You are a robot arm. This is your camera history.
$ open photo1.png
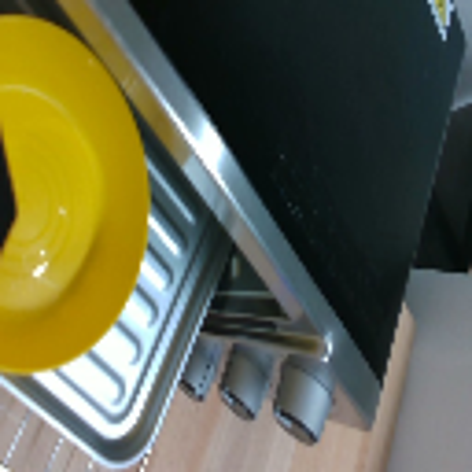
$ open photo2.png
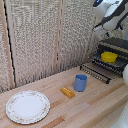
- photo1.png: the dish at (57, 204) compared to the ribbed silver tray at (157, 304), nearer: the dish
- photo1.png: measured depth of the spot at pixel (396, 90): 11.9 in
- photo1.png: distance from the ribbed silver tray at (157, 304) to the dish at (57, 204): 3.2 in
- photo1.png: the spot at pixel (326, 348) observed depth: 10.0 in
